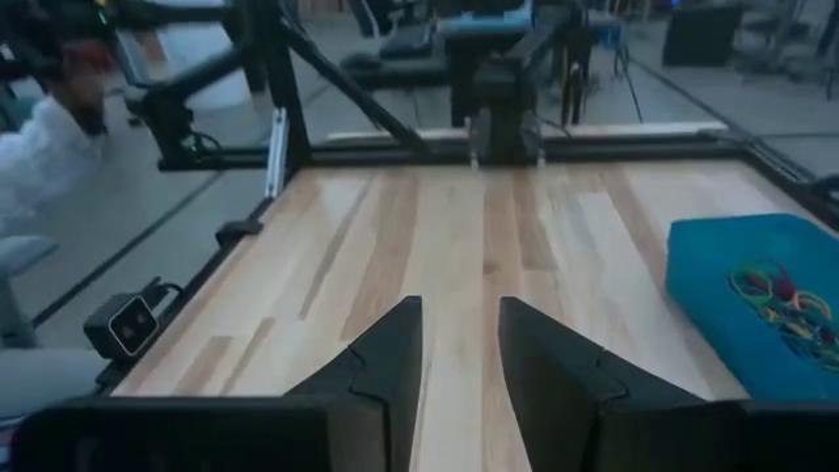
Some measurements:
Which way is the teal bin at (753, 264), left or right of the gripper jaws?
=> I'm going with right.
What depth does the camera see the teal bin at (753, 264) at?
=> The teal bin at (753, 264) sits about 42.0 centimetres away.
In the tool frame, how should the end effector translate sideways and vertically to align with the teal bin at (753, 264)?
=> The in-plane displacement from the gripper axis to the teal bin at (753, 264) amounts to 32.2 centimetres to the right and 11.5 centimetres down.
